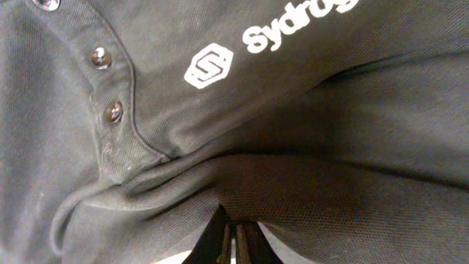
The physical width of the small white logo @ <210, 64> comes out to 18mm.
